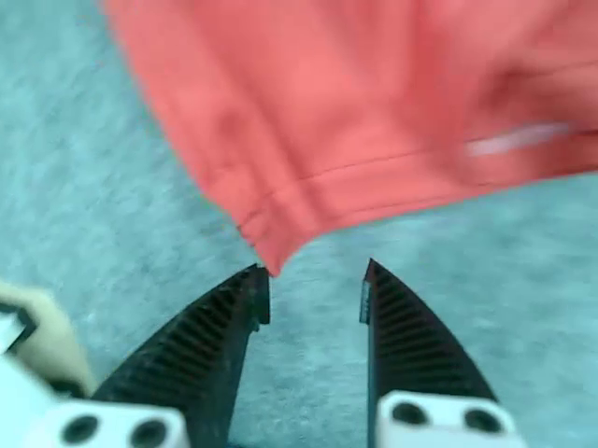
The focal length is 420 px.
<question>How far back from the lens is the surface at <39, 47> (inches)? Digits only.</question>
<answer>6.0</answer>
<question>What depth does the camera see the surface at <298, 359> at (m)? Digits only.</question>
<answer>0.220</answer>
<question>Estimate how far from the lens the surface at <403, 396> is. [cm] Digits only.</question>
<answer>7.9</answer>
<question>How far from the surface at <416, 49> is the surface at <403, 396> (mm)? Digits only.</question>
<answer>111</answer>
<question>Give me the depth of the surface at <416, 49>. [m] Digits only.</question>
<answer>0.141</answer>
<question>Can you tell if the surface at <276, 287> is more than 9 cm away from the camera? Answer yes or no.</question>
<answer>Yes.</answer>
